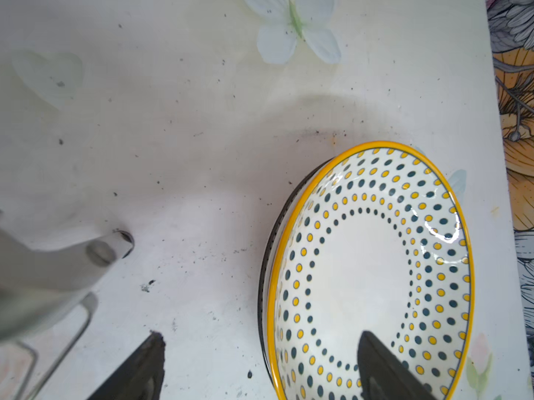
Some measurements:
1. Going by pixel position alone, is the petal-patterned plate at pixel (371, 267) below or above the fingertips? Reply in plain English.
The petal-patterned plate at pixel (371, 267) appears above the fingertips in the 2D image.
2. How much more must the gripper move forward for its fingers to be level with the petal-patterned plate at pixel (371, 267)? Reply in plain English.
Along the gripper's pointing direction, the petal-patterned plate at pixel (371, 267) lies ahead of the fingertips by 12.0 cm.
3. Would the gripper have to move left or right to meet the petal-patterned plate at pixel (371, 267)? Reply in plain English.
In this image, the petal-patterned plate at pixel (371, 267) sits on the gripper's right.
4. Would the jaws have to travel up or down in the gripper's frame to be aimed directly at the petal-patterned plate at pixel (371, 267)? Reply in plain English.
To aim directly at the petal-patterned plate at pixel (371, 267), the end effector must shift, in its own frame, down.
